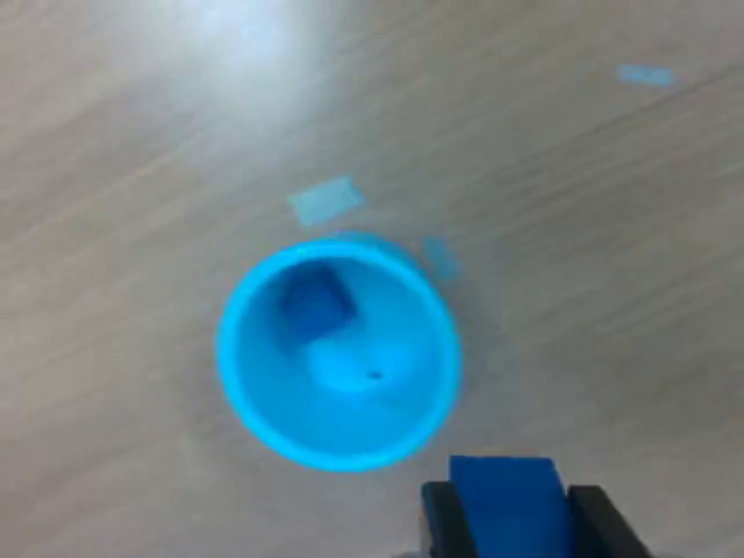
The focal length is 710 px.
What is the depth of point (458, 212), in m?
0.346
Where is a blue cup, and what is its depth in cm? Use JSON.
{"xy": [344, 395], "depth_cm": 35.9}
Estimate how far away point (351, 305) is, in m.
0.353
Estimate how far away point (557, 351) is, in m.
0.358
